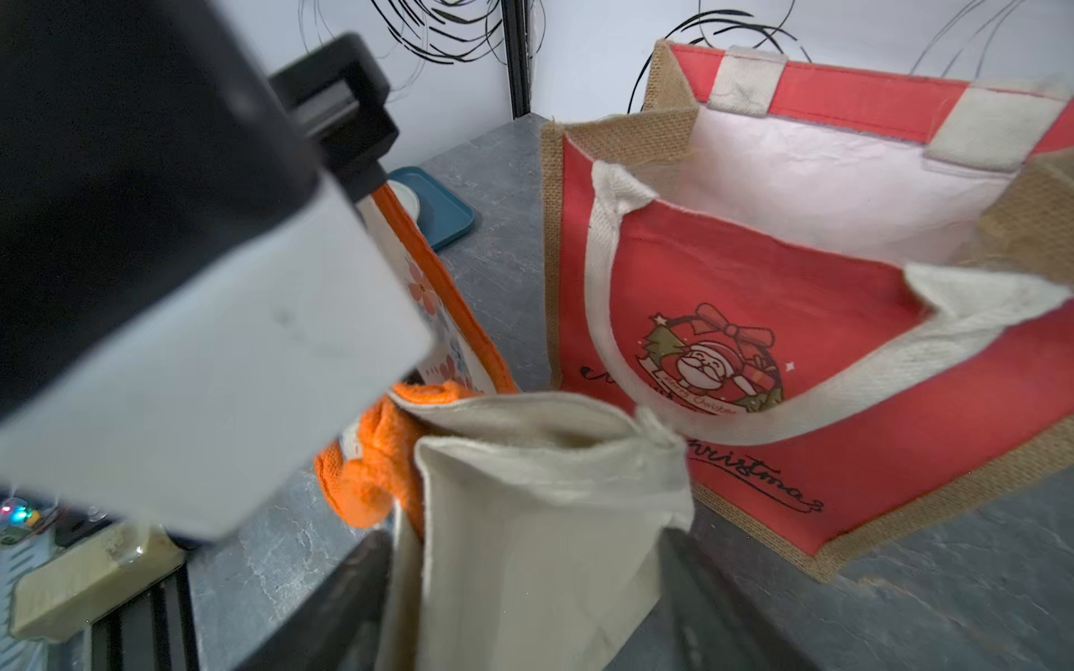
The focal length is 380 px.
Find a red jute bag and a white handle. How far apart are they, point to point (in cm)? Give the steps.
Red jute bag: pixel (885, 313), depth ≈ 15.0 cm
White handle: pixel (881, 376), depth ≈ 15.2 cm
Difference across the image ≈ 2.4 cm
Depth difference = 15.2 - 15.0 = 0.2 cm
Straight-line distance = √(difference across the image² + depth difference²) = √(2.4² + 0.2²) = 2.4 cm
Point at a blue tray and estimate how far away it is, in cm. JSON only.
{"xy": [445, 220], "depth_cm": 57.0}
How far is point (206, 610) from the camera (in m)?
0.292
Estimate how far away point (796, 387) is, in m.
0.215
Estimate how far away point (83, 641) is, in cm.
28.1
